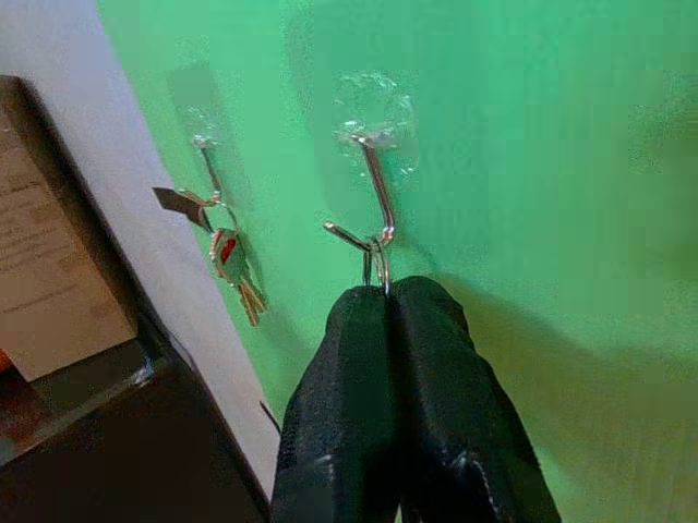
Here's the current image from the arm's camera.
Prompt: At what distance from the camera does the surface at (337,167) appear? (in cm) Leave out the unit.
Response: 11.0

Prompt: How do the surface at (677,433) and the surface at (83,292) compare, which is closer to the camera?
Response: surface at (677,433)

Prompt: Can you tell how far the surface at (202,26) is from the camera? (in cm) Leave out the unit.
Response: 12.9

